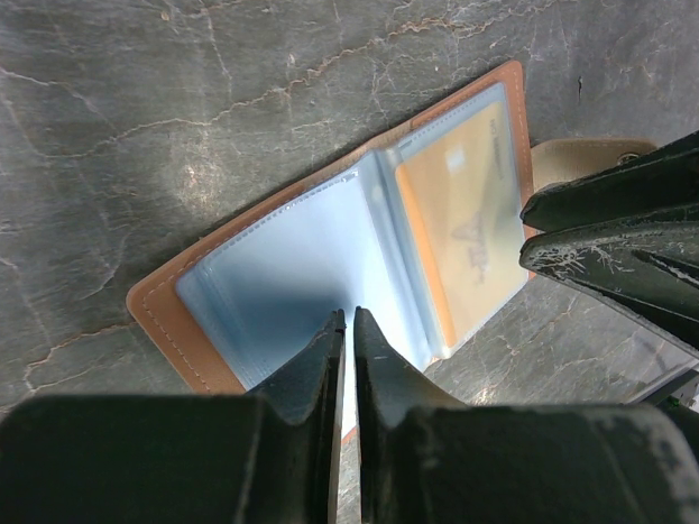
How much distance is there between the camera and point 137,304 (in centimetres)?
11.6

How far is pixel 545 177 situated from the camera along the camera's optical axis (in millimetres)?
199

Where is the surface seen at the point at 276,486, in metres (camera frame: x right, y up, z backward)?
(-0.007, -0.022, -0.042)

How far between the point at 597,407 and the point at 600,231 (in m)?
0.132

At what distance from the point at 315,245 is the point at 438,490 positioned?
11.2cm

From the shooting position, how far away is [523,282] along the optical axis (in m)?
0.210

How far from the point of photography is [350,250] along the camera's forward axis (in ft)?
0.481

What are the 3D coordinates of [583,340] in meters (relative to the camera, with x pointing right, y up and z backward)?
(0.157, -0.053, -0.291)

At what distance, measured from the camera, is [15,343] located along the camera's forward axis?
104mm

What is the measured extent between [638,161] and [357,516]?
193 mm

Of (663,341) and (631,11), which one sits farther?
(663,341)

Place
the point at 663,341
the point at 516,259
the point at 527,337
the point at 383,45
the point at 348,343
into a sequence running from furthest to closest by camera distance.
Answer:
1. the point at 663,341
2. the point at 527,337
3. the point at 516,259
4. the point at 348,343
5. the point at 383,45

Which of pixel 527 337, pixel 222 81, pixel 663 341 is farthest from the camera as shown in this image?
pixel 663 341

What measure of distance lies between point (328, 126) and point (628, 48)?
0.581 ft

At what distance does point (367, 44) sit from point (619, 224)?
0.100 metres

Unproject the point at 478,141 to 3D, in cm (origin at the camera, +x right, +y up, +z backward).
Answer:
(4.8, 4.5, -16.4)

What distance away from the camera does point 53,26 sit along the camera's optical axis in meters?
0.090

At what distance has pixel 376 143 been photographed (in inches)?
5.65

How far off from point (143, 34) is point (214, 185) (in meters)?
0.038

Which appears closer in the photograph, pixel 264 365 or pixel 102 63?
pixel 102 63

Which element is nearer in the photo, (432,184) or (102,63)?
(102,63)

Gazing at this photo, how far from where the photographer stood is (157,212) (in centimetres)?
11.3

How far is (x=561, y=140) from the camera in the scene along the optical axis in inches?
7.67
